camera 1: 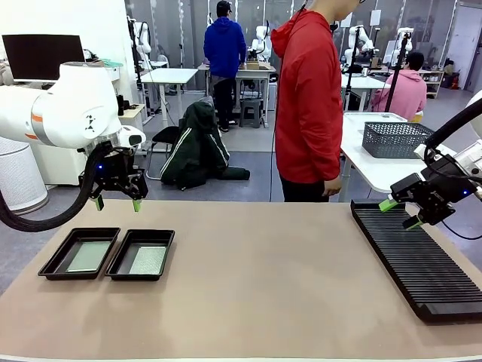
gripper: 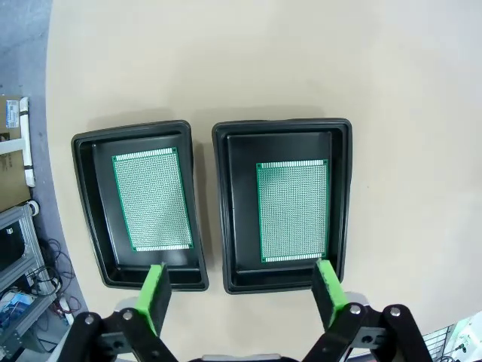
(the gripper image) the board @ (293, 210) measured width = 8.1 centimeters
